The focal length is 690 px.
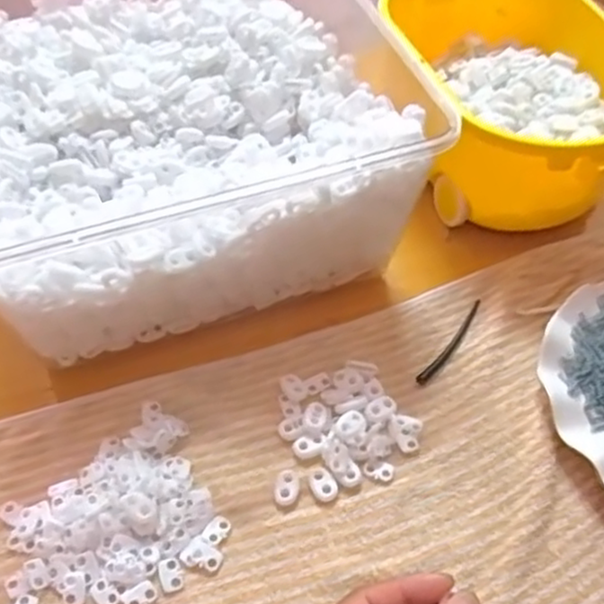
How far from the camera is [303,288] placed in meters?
0.494

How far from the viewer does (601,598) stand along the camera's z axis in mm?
382

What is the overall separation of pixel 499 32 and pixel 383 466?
0.412m

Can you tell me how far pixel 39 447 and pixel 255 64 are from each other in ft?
1.015

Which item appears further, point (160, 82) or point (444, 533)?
point (160, 82)

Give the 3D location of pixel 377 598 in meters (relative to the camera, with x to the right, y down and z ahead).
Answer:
(0.037, 0.145, 0.326)

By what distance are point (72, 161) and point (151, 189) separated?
2.34 inches

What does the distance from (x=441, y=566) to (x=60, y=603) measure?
0.713 ft

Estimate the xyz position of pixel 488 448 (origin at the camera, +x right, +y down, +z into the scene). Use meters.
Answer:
(0.120, 0.094, 0.437)

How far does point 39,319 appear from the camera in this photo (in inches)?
15.85

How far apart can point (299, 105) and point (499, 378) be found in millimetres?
238

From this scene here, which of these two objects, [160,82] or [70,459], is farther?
[160,82]

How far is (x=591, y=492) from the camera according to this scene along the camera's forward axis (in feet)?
1.363

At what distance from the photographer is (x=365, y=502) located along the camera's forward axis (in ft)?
1.356

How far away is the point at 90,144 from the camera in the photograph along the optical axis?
480mm

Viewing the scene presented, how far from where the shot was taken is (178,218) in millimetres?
435

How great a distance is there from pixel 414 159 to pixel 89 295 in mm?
206

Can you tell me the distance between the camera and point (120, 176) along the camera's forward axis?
473 mm

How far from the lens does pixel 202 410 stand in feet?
1.482

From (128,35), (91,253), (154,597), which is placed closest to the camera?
(154,597)

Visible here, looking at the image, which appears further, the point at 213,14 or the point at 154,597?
the point at 213,14

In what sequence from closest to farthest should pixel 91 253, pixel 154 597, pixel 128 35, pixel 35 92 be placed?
pixel 154 597
pixel 91 253
pixel 35 92
pixel 128 35

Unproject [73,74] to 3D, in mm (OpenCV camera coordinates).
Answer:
(-161, -158, 507)
